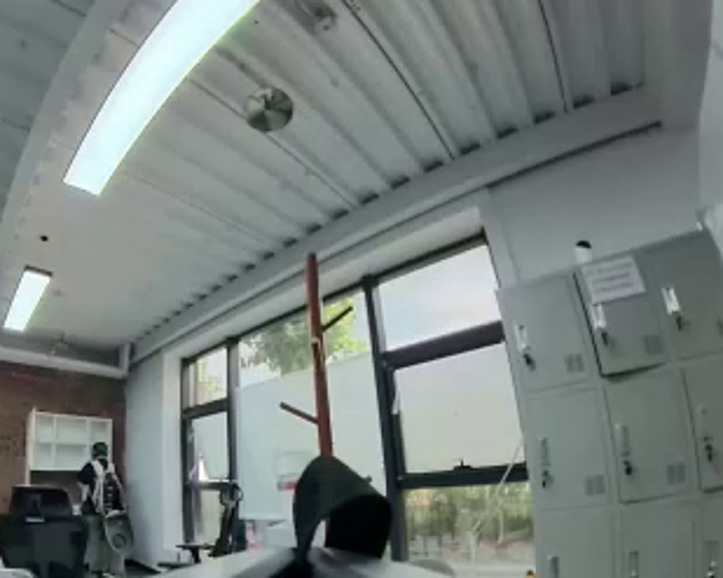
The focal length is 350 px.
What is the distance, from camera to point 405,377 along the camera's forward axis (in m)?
2.388

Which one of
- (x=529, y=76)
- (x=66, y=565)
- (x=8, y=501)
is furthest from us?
(x=8, y=501)

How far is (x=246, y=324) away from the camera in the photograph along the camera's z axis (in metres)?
3.326

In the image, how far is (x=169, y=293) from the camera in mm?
3160

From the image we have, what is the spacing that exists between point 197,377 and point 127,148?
303.0 cm

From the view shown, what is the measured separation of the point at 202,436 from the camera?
132.86 inches

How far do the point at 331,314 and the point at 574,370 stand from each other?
2044mm

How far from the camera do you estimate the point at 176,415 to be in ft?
11.593

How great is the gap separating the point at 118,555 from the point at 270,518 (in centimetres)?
207.1

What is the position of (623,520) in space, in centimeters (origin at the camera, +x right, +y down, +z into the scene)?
(96.6, 74.0, 94.8)

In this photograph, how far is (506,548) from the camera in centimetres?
169.5

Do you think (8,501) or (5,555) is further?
(8,501)

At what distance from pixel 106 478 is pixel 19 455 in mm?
1195

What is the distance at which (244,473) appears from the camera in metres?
2.899

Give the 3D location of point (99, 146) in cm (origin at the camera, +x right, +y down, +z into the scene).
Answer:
(-109.5, -68.5, 129.8)

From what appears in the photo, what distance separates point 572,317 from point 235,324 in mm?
2856

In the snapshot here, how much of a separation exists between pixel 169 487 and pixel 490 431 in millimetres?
3392

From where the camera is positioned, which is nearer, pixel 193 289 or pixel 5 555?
pixel 5 555

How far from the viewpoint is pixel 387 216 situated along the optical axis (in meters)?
2.446

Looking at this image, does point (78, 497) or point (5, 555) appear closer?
point (5, 555)

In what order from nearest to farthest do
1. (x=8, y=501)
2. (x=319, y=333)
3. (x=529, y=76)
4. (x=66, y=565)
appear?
1. (x=319, y=333)
2. (x=66, y=565)
3. (x=529, y=76)
4. (x=8, y=501)

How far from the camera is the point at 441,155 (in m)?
2.297

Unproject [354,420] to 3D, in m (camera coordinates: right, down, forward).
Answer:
(-0.037, 0.970, 2.513)
